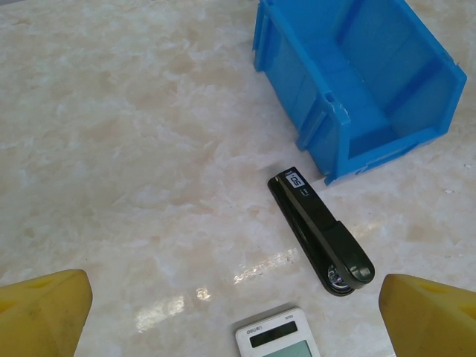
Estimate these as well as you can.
1. Where, right or left, would the stapler at x=321, y=231 be in a left-right mirrored copy of the picture?
Options: left | right
left
2. If the stapler at x=321, y=231 slid sideways at a constant speed, which way, left or right, would get it out of the photo later?
Options: left | right
left
